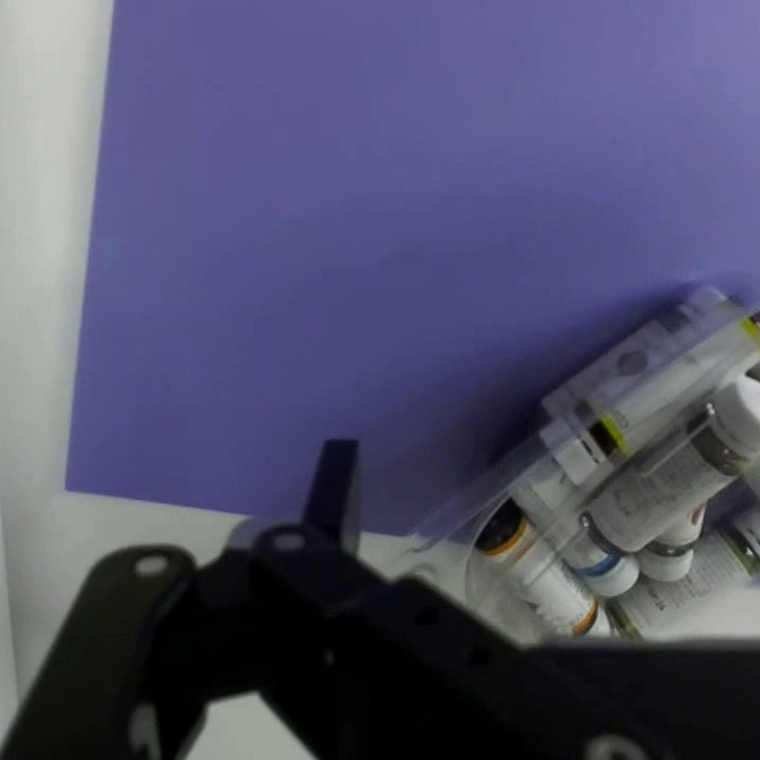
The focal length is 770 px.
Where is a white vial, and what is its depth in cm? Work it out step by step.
Pixel: (683, 471)
Edge pixels: (667, 438), (713, 495)
Span in pixels = √((713 − 667)² + (495 − 438)²) = 73 px
True span ≈ 2.3 cm
Distance from the camera = focal length × true span ÷ span in pixels = 770 × 2.3 ÷ 73 = 24.3 cm
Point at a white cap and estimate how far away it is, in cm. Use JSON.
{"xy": [754, 420], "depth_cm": 23.5}
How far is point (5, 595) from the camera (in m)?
0.299
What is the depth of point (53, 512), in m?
0.289
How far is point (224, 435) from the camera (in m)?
0.286
